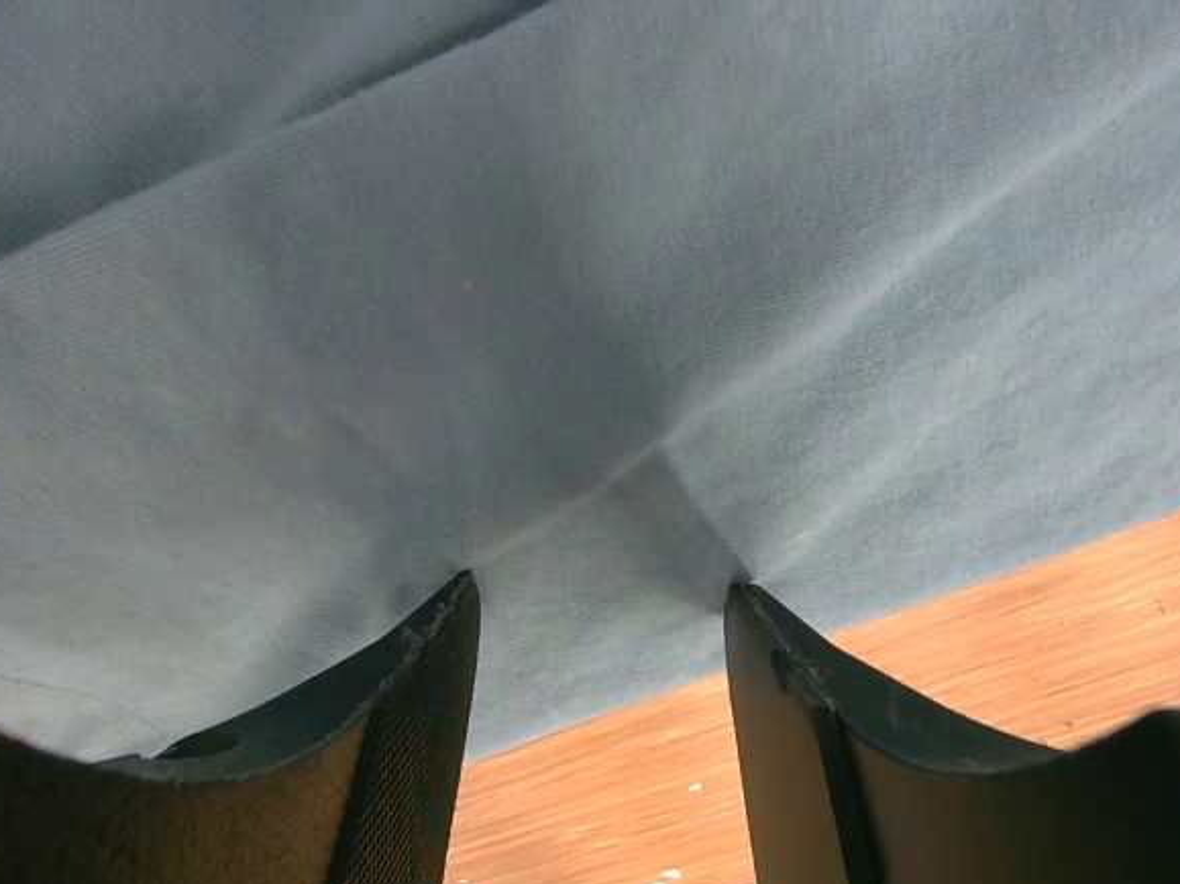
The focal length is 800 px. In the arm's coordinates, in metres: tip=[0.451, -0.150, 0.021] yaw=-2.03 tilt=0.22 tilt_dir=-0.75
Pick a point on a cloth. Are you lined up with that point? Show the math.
Cloth: at (630, 306)
Where the gripper would land: (606, 577)
Offset right in the image ≈ 0.004 m
Offset up in the image ≈ 0.058 m
Image right, in the arm's axes = (cos(yaw), sin(yaw)) = (cos(-2.03), sin(-2.03)) = (-0.443, -0.896)
Image up, in the arm's axes = (-sin(yaw), cos(yaw)) = (0.896, -0.443)
Move = offset right * image right + offset up * image up = 0.004 * (-0.443, -0.896) + 0.058 * (0.896, -0.443) = (0.050, -0.029) m
Goal = tip + move = (0.451, -0.150) + (0.050, -0.029) = (0.501, -0.179) m
Distance to move = sqrt(0.050^2 + (-0.029)^2) = 0.058 m
Lined up (within 0.02 m)? 0.058 >= 0.02, so no
